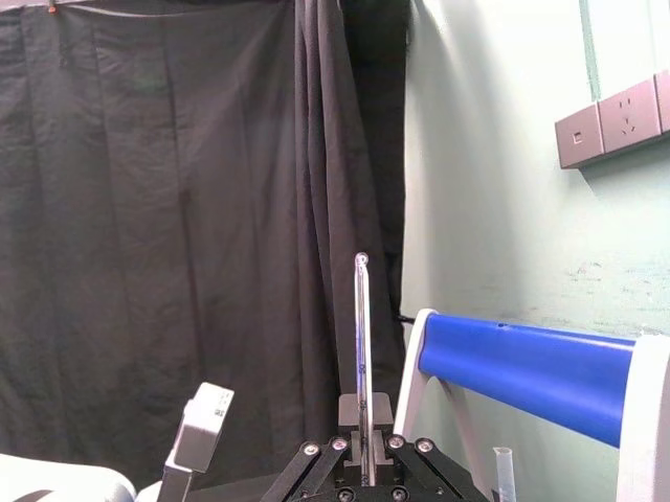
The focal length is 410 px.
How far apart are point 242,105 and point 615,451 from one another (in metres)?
1.182

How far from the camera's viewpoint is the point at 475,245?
1.032m

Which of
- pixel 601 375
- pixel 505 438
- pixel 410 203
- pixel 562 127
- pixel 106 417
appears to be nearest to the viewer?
pixel 601 375

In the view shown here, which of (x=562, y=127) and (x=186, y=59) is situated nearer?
(x=562, y=127)

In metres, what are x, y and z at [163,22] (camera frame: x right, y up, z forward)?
(-0.507, 0.682, 1.181)

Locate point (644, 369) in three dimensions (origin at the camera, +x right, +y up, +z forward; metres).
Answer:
(0.187, -0.069, 0.250)

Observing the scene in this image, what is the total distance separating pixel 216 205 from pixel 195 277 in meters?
0.212

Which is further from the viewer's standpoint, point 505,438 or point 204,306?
point 204,306

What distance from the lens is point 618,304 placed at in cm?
67.9

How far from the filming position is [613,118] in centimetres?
62.3

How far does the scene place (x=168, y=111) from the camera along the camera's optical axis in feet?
3.840

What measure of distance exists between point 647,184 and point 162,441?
1.240 meters

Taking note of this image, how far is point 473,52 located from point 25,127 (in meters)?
1.203

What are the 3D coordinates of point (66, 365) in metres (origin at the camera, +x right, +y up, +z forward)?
(-0.739, -0.293, 1.107)

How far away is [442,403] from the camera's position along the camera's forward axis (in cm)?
116.7

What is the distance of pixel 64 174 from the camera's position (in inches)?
44.47

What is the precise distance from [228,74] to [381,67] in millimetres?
455

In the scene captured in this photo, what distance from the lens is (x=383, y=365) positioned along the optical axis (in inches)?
35.76

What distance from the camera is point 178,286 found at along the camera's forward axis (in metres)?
1.148

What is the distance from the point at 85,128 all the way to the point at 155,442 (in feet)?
2.937

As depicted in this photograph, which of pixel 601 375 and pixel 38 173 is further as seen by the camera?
pixel 38 173

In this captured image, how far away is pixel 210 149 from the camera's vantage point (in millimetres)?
1175

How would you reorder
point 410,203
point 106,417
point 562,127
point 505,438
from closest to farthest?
point 562,127, point 505,438, point 106,417, point 410,203
